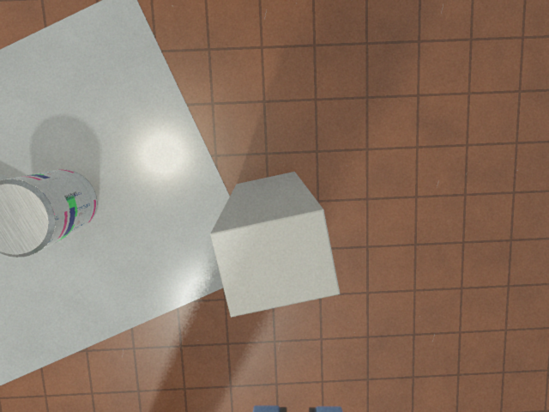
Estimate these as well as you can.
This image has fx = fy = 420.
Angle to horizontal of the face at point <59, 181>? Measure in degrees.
90
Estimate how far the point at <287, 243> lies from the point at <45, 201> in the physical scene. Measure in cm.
25.6
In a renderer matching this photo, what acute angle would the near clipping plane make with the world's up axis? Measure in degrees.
80
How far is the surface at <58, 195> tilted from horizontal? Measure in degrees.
90
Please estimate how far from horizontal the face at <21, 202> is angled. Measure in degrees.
0
